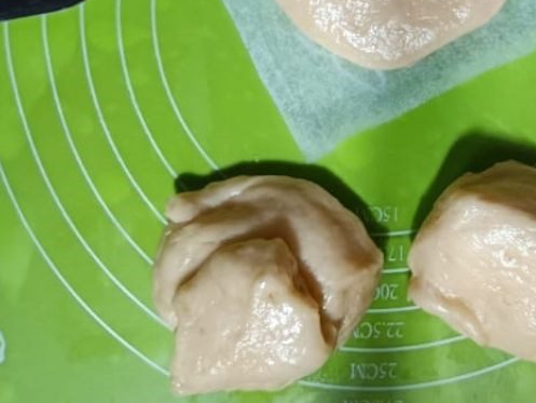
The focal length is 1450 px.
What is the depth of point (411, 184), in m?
0.49
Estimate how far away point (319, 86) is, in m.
0.49
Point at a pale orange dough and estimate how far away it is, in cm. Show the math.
Location: (259, 282)
Endpoints: (173, 360), (345, 209)
Apparent size = sqrt((345 - 173)^2 + (360 - 209)^2) = 229 px
Actual size: about 7.3 cm
Distance from the camera = focal length * actual size / apparent size = 1450 * 7.3 / 229 = 46.2 cm
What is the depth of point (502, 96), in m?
0.49
